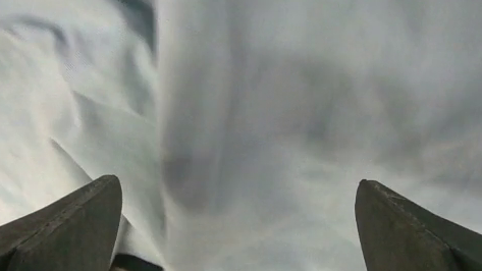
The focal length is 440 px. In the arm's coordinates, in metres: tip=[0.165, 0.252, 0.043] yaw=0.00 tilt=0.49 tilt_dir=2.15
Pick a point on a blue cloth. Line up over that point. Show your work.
Blue cloth: at (416, 40)
Spot straight below the gripper: (263, 137)
Offset right in the image ≈ 0.052 m
Offset up in the image ≈ 0.045 m
Image right, in the arm's axes = (cos(yaw), sin(yaw)) = (cos(0.00), sin(0.00)) = (1.000, 0.000)
Image up, in the arm's axes = (-sin(yaw), cos(yaw)) = (0.000, 1.000)
Move = offset right × image right + offset up × image up = 0.052 × (1.000, 0.000) + 0.045 × (0.000, 1.000) = (0.052, 0.045) m
Target = tip + move = (0.165, 0.252) + (0.052, 0.045) = (0.217, 0.297) m
Distance to move = √(0.052² + 0.045²) = 0.069 m
Lined up already (within 0.02 m)? 0.069 ≥ 0.02, so no
